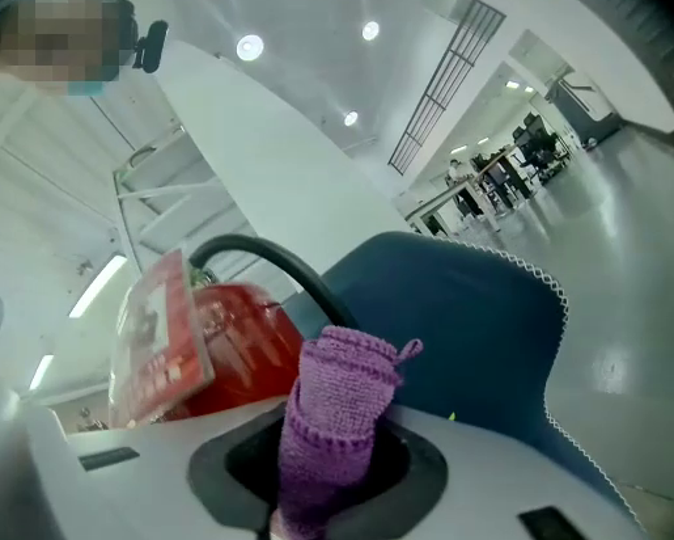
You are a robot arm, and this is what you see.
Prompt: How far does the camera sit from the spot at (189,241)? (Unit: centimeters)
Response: I'd estimate 81.7 centimeters.

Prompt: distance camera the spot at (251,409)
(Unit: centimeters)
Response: Depth: 7.1 centimeters.

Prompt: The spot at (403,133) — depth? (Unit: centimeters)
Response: 514.2 centimeters or so.

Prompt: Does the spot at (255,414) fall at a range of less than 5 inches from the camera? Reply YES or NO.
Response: YES

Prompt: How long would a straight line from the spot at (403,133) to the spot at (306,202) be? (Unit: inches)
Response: That's roughly 253.0 inches.

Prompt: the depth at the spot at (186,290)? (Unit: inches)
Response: It's about 3.9 inches away.

